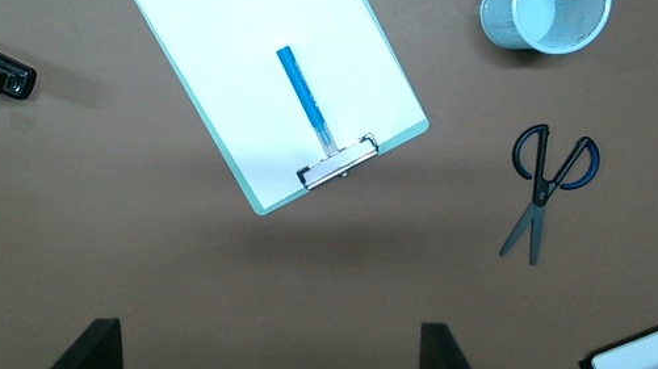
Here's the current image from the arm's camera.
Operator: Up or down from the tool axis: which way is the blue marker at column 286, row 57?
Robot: up
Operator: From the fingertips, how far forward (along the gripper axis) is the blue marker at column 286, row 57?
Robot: 39.9 centimeters
